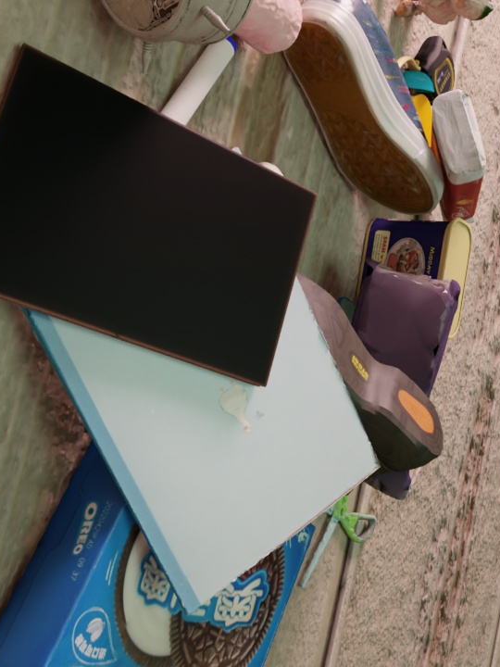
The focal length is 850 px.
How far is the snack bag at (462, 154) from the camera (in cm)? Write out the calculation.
Endpoints: (453, 89), (467, 219)
Real span ≈ 13.1 cm
Span in pixels = sqrt((467 - 453)^2 + (219 - 89)^2) = 131 px
Distance from the camera = focal length * real span / span in pixels = 850 * 13.1 / 131 = 85.0 cm
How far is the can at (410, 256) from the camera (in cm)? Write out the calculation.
Endpoints: (451, 220), (451, 338)
Real span ≈ 11.7 cm
Span in pixels = 338 - 220 = 118 px
Distance from the camera = focal length * real span / span in pixels = 850 * 11.7 / 118 = 84.3 cm
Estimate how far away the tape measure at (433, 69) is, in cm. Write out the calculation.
Endpoints: (432, 36), (432, 100)
Real span ≈ 6.7 cm
Span in pixels = 100 - 36 = 64 px
Distance from the camera = focal length * real span / span in pixels = 850 * 6.7 / 64 = 89.0 cm
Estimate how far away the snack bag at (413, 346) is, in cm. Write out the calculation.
Endpoints: (423, 275), (367, 483)
Real span ≈ 19.4 cm
Span in pixels = sqrt((423 - 367)^2 + (483 - 275)^2) = 215 px
Distance from the camera = focal length * real span / span in pixels = 850 * 19.4 / 215 = 76.7 cm
